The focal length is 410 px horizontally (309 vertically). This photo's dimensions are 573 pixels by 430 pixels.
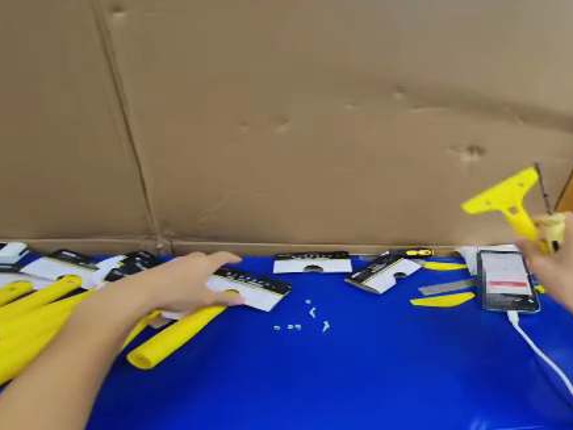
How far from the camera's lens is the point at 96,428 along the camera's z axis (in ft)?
1.29

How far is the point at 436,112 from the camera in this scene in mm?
542

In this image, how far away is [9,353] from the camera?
0.45m

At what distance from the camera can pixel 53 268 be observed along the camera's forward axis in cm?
60.3

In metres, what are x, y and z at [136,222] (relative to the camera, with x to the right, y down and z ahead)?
(-0.209, 0.021, 0.688)

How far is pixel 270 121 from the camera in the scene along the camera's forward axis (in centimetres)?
56.0

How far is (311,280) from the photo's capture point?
58.2 cm

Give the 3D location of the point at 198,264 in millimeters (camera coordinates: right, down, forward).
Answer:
(-90, 76, 490)

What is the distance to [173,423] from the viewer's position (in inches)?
15.51

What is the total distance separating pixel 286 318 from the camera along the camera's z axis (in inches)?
19.68

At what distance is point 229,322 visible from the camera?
1.607 feet
